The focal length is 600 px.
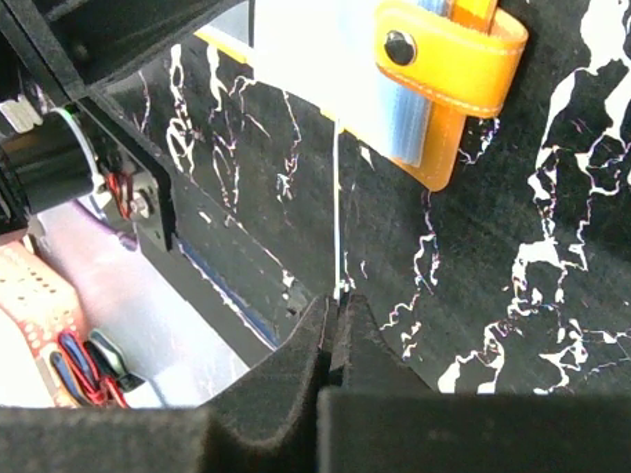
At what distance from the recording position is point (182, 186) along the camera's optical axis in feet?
1.211

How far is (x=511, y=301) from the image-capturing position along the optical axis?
190 millimetres

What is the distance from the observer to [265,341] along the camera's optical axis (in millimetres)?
360

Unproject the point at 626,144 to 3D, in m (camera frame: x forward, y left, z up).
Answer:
(0.138, -0.075, 0.022)

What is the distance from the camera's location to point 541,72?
0.148 metres

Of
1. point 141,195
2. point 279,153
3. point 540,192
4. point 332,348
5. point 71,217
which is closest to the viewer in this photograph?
point 332,348

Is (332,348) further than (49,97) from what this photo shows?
No

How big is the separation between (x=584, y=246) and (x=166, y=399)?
0.569 meters

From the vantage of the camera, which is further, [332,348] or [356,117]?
[356,117]

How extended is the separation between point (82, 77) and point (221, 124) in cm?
12.3

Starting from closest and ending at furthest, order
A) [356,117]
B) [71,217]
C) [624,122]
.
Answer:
[624,122], [356,117], [71,217]

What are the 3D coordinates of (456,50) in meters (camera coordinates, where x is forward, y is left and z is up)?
(0.144, -0.035, 0.046)

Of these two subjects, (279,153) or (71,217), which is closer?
(279,153)

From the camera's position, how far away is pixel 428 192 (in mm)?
199

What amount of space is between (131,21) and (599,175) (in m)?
0.137

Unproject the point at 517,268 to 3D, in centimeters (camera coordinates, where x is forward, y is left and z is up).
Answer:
(18.2, -6.3, -1.0)

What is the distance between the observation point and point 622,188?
143mm

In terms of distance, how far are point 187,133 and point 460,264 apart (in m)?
0.182

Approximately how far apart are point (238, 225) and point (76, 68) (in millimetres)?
168

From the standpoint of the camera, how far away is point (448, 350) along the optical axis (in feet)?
0.747

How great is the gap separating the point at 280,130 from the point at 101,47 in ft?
0.295

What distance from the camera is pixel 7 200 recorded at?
395mm

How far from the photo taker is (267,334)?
358 millimetres
